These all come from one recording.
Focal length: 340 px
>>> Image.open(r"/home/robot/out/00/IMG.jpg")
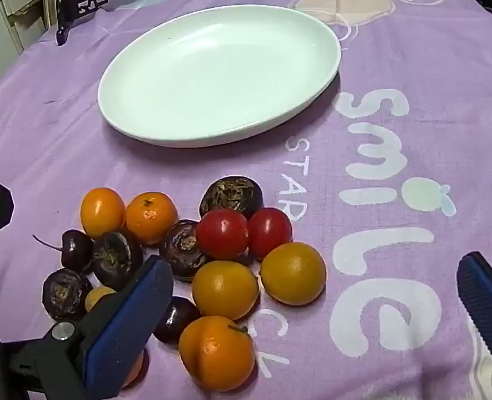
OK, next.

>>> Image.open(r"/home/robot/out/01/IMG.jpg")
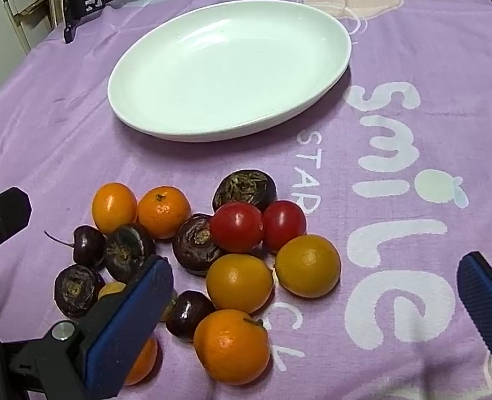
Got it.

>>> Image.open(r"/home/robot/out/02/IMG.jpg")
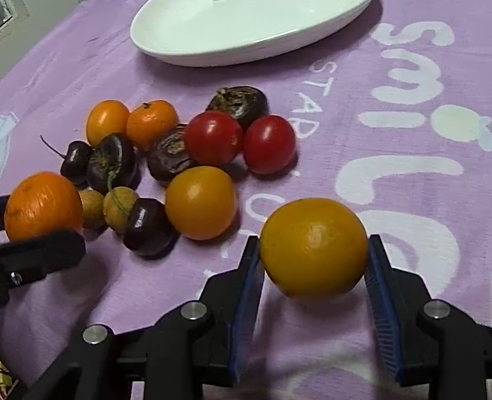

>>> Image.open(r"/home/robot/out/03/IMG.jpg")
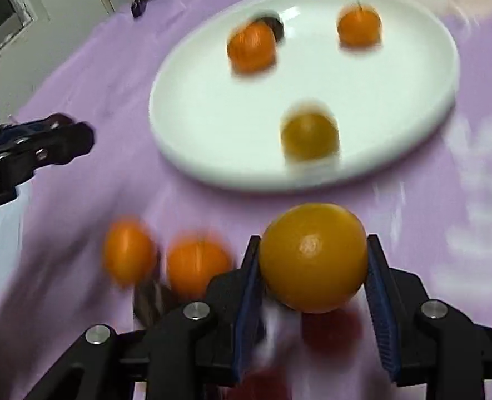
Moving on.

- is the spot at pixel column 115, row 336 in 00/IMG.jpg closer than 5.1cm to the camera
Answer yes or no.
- No.
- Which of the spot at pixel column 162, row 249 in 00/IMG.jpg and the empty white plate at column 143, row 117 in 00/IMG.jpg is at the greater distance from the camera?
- Out of the spot at pixel column 162, row 249 in 00/IMG.jpg and the empty white plate at column 143, row 117 in 00/IMG.jpg, the one further from the camera is the empty white plate at column 143, row 117 in 00/IMG.jpg.
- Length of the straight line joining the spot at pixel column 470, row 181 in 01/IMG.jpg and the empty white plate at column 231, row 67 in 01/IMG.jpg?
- The 3D distance between the spot at pixel column 470, row 181 in 01/IMG.jpg and the empty white plate at column 231, row 67 in 01/IMG.jpg comes to 26cm.
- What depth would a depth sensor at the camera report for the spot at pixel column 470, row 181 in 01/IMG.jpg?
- The range from the camera to the spot at pixel column 470, row 181 in 01/IMG.jpg is 21cm.
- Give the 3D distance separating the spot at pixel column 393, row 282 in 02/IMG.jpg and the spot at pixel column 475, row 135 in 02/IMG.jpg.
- In the real scene, the spot at pixel column 393, row 282 in 02/IMG.jpg and the spot at pixel column 475, row 135 in 02/IMG.jpg are separated by 13cm, point to point.
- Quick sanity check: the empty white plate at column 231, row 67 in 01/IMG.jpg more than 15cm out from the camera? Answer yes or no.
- Yes.
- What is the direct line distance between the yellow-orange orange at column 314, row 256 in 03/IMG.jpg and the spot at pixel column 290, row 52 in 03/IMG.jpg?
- The actual distance between the yellow-orange orange at column 314, row 256 in 03/IMG.jpg and the spot at pixel column 290, row 52 in 03/IMG.jpg is close to 26cm.
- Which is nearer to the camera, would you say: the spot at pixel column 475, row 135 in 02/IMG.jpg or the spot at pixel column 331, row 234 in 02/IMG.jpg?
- From the camera's viewpoint, the closer of the spot at pixel column 475, row 135 in 02/IMG.jpg and the spot at pixel column 331, row 234 in 02/IMG.jpg is the spot at pixel column 331, row 234 in 02/IMG.jpg.
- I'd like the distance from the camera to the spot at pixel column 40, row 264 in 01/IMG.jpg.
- The photo places the spot at pixel column 40, row 264 in 01/IMG.jpg at a depth of 24cm.
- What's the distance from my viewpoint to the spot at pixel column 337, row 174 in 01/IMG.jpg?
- The spot at pixel column 337, row 174 in 01/IMG.jpg is at a depth of 25cm.
